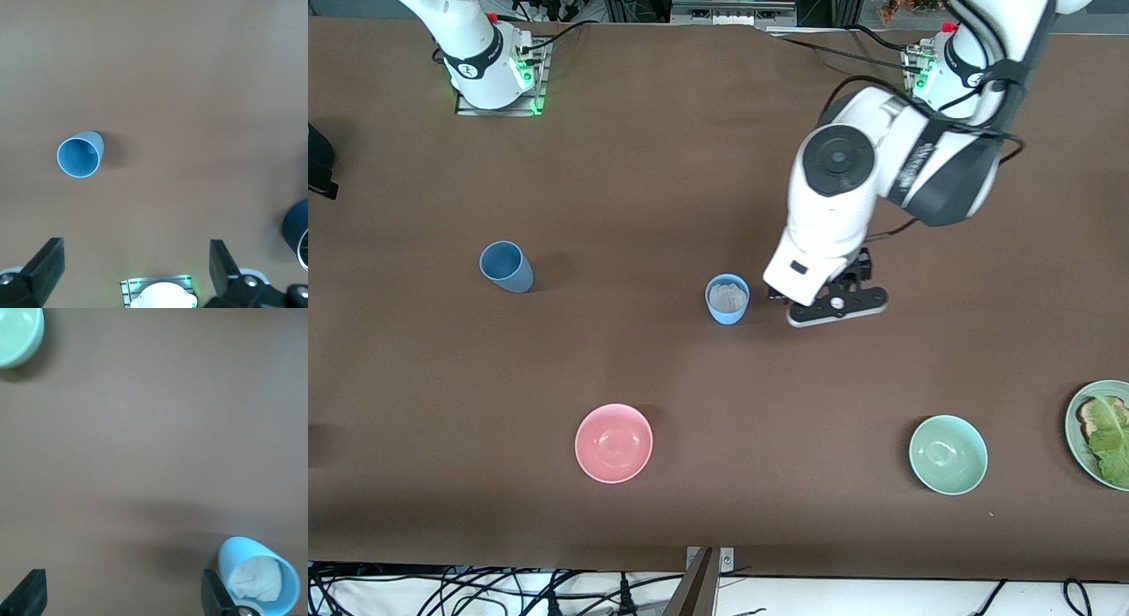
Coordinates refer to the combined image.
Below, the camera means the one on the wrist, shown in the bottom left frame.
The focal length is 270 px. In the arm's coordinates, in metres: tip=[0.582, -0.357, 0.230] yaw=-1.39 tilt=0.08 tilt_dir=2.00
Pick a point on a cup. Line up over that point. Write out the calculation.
Cup: pixel (240, 555)
Going straight down, the gripper lands at: (147, 499)
Gap right in the picture ≈ 0.120 m
Gap up in the picture ≈ -0.059 m
Picture right, in the arm's axes = (cos(yaw), sin(yaw)) = (cos(-1.39), sin(-1.39)) = (0.180, -0.984)
Picture up, in the arm's axes = (-sin(yaw), cos(yaw)) = (0.984, 0.180)
Move = gap right × picture right + gap up × picture up = 0.120 × (0.180, -0.984) + (-0.059) × (0.984, 0.180) = (-0.036, -0.129) m
New position = tip + move = (0.582, -0.357) + (-0.036, -0.129) = (0.546, -0.486) m
Length of the move = √((-0.036)² + (-0.129)²) = 0.134 m
Lined up to begin with (within 0.02 m)? 0.134 ≥ 0.02, so no
